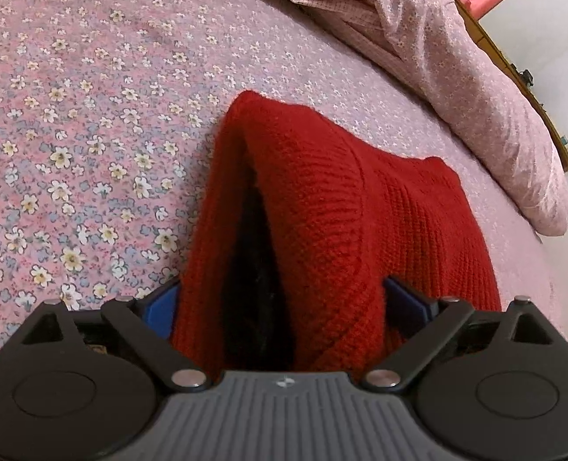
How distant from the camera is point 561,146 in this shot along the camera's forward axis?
1.52m

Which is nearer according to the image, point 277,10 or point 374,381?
point 374,381

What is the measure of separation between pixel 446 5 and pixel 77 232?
106.6cm

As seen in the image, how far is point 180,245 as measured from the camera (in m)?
0.16

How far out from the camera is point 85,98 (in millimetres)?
157

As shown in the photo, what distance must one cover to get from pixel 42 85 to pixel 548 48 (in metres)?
3.19

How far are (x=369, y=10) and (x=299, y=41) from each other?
13.1 cm

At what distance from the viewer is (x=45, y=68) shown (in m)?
0.14

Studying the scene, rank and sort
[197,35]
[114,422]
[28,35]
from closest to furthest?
1. [114,422]
2. [28,35]
3. [197,35]

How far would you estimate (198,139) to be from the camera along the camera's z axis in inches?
7.80

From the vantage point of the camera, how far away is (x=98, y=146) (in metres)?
0.15

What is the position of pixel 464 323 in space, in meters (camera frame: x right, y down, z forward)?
(0.051, 0.028, 0.082)

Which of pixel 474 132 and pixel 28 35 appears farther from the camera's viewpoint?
pixel 474 132

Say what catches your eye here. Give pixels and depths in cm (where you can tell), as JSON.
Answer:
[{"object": "floral bedsheet", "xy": [68, 113], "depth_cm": 14.6}, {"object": "red knitted sweater", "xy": [331, 210]}]

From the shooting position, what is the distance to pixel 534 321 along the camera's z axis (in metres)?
0.07

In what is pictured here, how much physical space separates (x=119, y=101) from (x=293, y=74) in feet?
0.65

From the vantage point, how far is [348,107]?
1.158ft

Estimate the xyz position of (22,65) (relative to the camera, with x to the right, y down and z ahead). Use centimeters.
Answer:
(-16.1, -9.6, 13.3)
